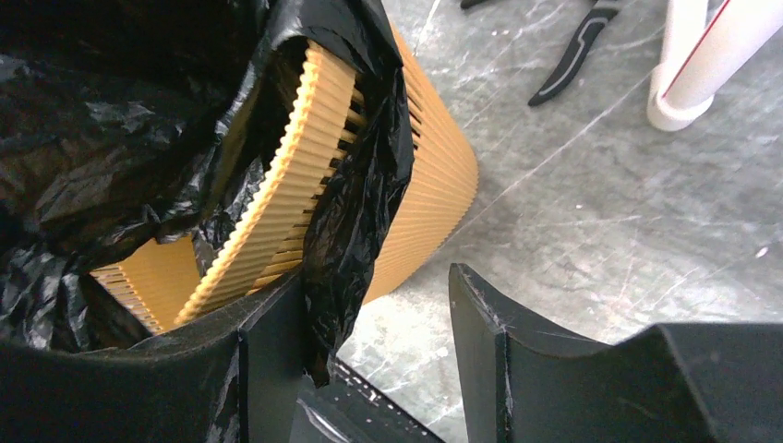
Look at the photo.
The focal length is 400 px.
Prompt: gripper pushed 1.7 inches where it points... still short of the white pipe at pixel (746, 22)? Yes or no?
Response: yes

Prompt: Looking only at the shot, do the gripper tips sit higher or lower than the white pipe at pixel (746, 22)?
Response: lower

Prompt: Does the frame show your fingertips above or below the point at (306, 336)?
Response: above

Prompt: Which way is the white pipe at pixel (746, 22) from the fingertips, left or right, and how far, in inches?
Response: right by 6.0

